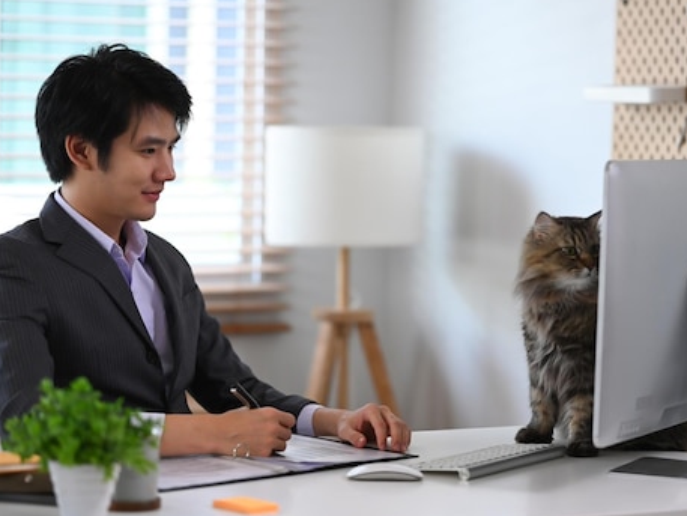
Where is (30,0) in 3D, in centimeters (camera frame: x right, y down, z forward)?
(-96, -79, 454)

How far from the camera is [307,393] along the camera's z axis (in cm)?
471

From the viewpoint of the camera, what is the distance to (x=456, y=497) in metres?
2.16

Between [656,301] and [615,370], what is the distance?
0.14m

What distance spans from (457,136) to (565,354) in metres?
2.24

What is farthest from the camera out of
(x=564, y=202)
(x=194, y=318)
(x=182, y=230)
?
(x=182, y=230)

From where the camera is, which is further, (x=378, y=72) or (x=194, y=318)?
(x=378, y=72)

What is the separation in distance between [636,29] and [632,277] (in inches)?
65.9

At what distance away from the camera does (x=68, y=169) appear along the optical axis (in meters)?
2.66

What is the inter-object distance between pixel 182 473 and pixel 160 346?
0.48m

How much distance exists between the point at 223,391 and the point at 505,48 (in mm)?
1943

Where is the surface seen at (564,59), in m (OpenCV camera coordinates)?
(0.61, -0.55, 4.12)

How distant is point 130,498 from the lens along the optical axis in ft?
6.56

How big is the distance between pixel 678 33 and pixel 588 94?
1.01ft

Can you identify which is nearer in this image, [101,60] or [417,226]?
[101,60]

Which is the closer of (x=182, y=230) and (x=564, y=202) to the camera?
(x=564, y=202)

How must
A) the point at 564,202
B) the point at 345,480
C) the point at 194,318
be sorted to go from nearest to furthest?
the point at 345,480
the point at 194,318
the point at 564,202

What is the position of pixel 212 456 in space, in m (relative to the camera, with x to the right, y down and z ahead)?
(-0.21, 0.32, 2.39)

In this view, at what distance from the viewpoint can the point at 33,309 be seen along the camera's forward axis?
8.02 feet

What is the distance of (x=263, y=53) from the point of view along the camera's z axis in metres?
4.92

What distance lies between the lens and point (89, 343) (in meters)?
2.51

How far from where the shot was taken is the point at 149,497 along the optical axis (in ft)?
6.59

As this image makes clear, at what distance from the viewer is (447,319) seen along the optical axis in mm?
4791
